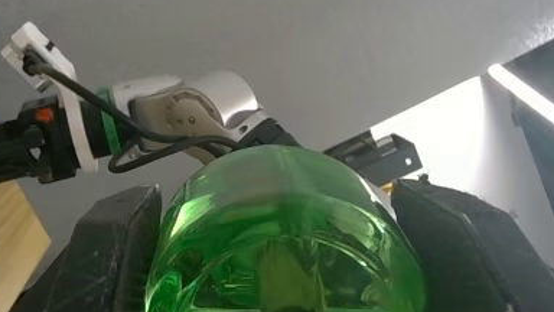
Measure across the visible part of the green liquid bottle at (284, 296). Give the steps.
True size ≈ 3.9 cm
Opposite edges: (147, 286), (422, 306)
Size in the image = √((422 - 147)² + (306 - 286)²) = 276 px
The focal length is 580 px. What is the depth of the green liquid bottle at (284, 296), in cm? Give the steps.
Distance from the camera = focal length × true size / size in the image = 580 × 3.9 / 276 = 8.2 cm
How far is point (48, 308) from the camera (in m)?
0.065
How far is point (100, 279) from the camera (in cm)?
6.9
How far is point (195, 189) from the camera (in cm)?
9.3
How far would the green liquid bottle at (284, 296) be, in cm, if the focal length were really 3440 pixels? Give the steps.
Distance from the camera = focal length × true size / size in the image = 3440 × 3.9 / 276 = 48.6 cm
